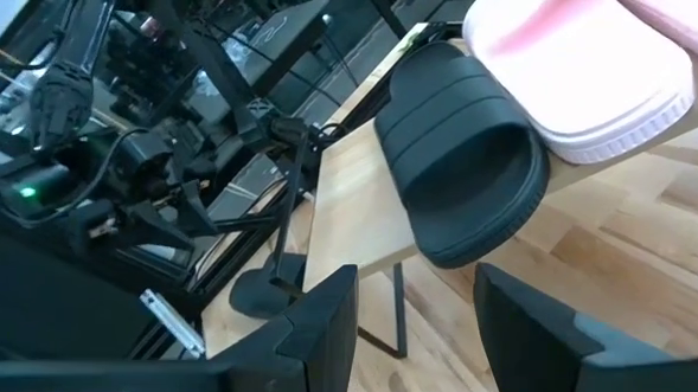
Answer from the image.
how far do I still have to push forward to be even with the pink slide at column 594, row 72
5.4 in.
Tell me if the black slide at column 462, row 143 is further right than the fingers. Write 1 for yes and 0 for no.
1
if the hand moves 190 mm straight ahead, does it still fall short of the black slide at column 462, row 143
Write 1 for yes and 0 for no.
0
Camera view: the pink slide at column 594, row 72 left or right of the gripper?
Right.
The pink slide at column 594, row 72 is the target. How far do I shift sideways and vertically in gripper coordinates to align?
Right: 4.3 in, up: 2.2 in.
